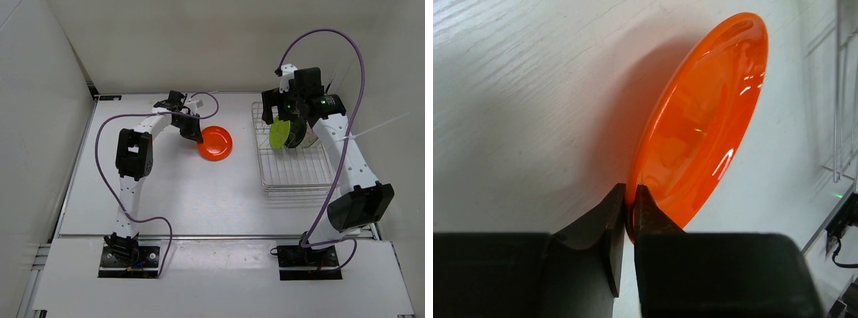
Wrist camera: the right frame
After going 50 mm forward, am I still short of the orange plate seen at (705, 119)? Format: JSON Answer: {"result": true}
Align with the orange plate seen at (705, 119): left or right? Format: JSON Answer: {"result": "right"}
